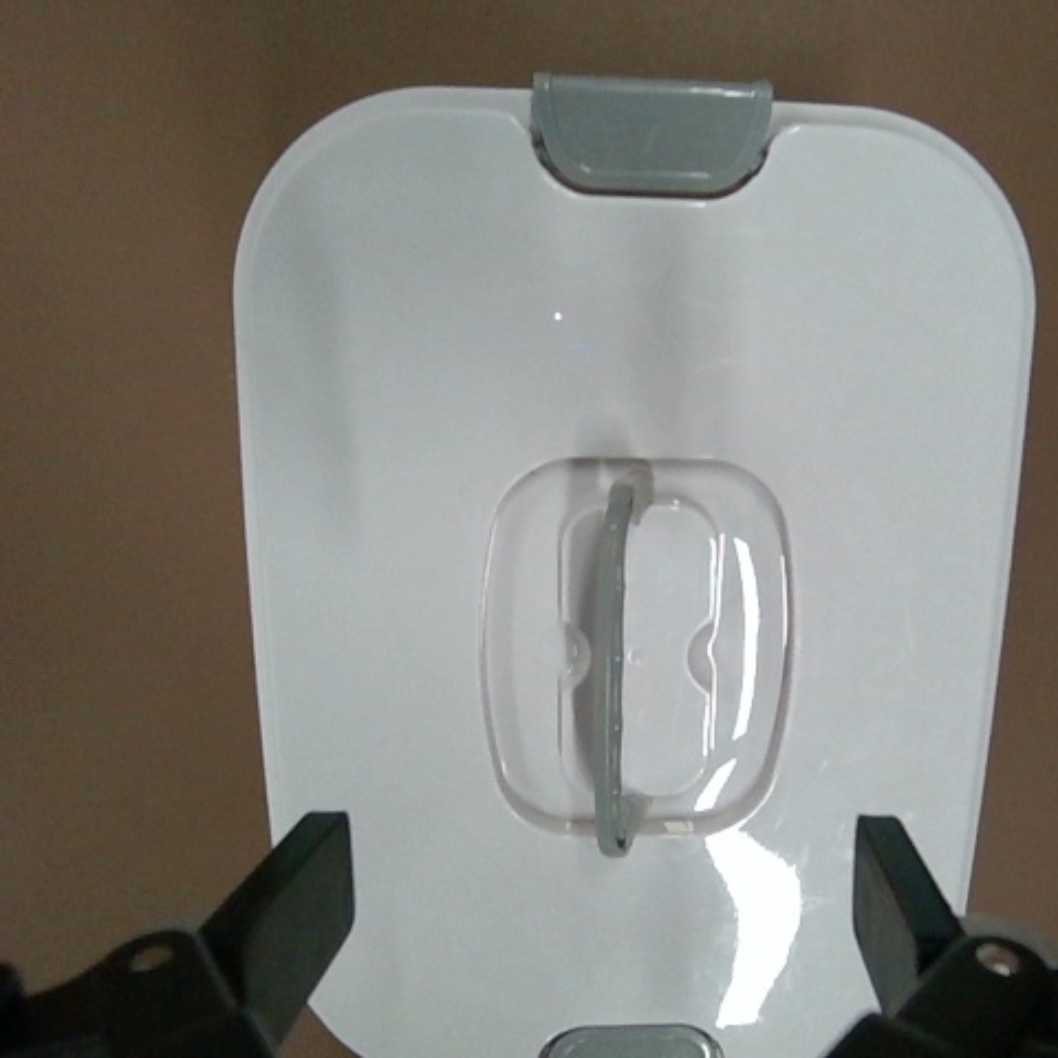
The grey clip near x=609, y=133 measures 1.1 in across.
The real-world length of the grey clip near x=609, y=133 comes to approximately 2.4 in.
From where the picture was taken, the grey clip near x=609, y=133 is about 8.9 in away.
